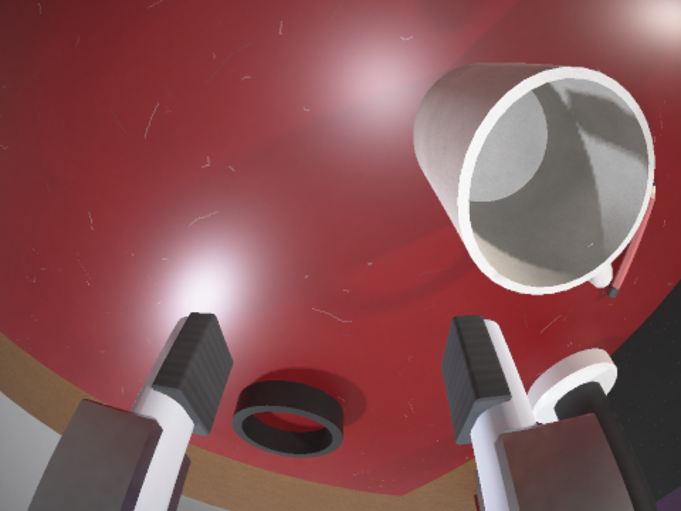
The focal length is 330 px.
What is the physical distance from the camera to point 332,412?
238 mm

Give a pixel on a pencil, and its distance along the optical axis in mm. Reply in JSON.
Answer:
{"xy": [632, 249], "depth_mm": 160}

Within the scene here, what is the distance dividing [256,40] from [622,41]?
186 mm

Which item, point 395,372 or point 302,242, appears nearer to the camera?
point 302,242

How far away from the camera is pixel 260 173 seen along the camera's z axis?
0.517 ft

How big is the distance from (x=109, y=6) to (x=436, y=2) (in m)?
0.162

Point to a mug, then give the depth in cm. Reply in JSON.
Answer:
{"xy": [536, 169], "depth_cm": 14.3}

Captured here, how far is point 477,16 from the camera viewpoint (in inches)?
4.40

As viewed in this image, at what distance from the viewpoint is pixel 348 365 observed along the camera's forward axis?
22.7 centimetres

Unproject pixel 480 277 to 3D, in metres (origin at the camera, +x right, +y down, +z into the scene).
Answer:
(0.082, 0.013, 0.184)

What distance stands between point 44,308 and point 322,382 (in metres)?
0.271

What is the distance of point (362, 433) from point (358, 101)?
276 millimetres

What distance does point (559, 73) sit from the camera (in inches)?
2.39

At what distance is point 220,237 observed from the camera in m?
0.177

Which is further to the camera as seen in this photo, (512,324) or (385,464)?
(385,464)

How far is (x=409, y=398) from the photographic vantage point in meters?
0.247

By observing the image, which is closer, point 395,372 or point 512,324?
point 512,324

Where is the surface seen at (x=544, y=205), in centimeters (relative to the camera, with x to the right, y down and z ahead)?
(9.1, -2.3, 12.9)

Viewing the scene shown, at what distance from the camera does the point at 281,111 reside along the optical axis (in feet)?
0.463
